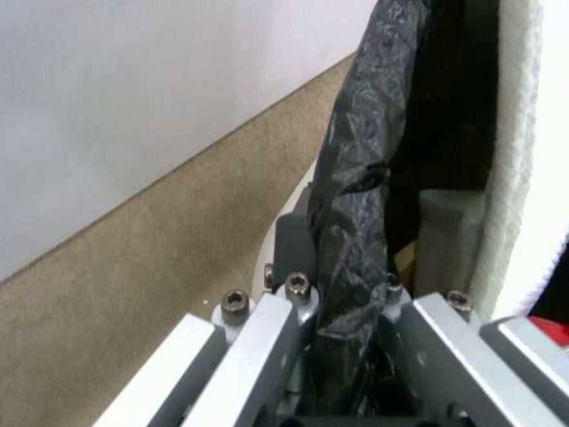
From the look of it, the point at (x=142, y=103) is 0.33 metres from the camera.
The photo places the point at (x=109, y=200) at a depth of 0.37 metres.
A string stretched from the point at (x=142, y=103) to the point at (x=219, y=260) would measure 0.17 metres.
Between the point at (x=115, y=368) and the point at (x=26, y=289), the distance is 0.11 metres.
The photo places the point at (x=128, y=351) at a depth of 0.36 metres.
